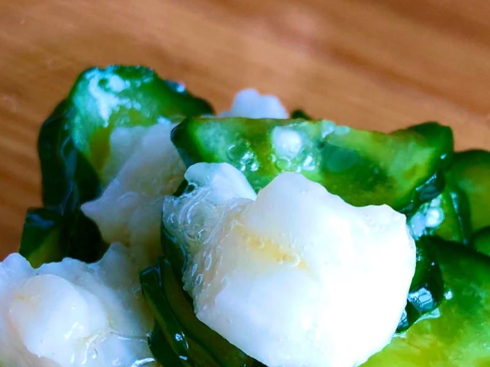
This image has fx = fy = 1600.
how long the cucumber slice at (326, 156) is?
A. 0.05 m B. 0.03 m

B.

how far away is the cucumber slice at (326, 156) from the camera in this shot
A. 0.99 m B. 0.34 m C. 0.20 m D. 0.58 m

C.

